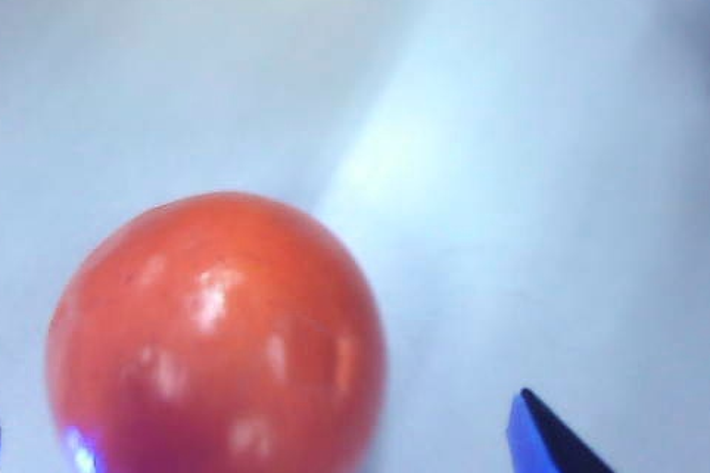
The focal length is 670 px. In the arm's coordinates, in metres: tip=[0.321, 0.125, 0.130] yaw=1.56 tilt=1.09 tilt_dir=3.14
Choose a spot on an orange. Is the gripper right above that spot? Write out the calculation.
Orange: pixel (217, 349)
Where the gripper would land: (277, 443)
Offset right in the image ≈ -0.013 m
Offset up in the image ≈ 0.016 m
Image right, in the arm's axes = (cos(yaw), sin(yaw)) = (cos(1.56), sin(1.56)) = (0.011, 1.000)
Image up, in the arm's axes = (-sin(yaw), cos(yaw)) = (-1.000, 0.011)
Move = offset right × image right + offset up × image up = -0.013 × (0.011, 1.000) + 0.016 × (-1.000, 0.011) = (-0.016, -0.013) m
Goal = tip + move = (0.321, 0.125) + (-0.016, -0.013) = (0.305, 0.112) m
Distance to move = √((-0.016)² + (-0.013)²) = 0.021 m
Lined up (within 0.02 m)? 0.021 ≥ 0.02, so no
